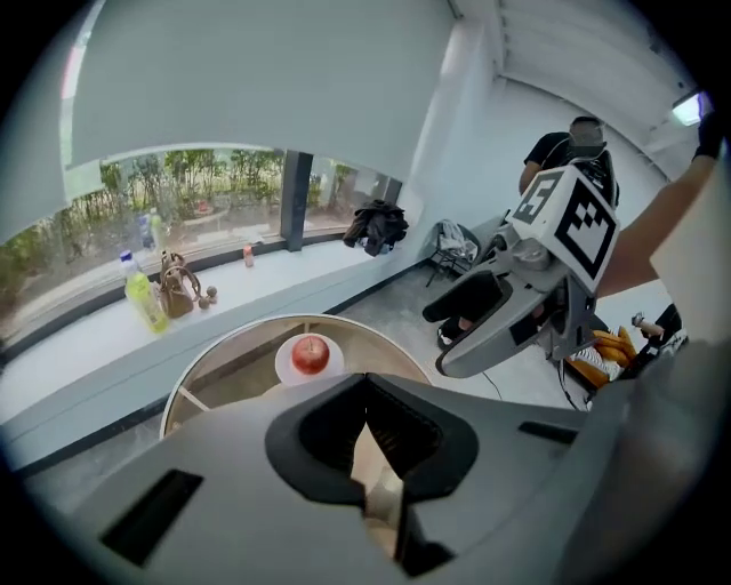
Operator: If I'm looking through this camera, how far away is the spot at (393, 238)? (Unit: feet) A rough figure will do.
Robot: 4 feet.
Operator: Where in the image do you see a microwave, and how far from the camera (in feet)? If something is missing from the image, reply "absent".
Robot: absent
Operator: How far away does the spot at (352, 169) sit from the point where this was shot? (Unit: feet) A rough figure will do.
Robot: 4 feet.
Operator: Compute the depth of the apple in camera coordinates. (Unit: feet) A rough figure will do. If something is missing from the image, reply "absent".
Robot: 1 foot.
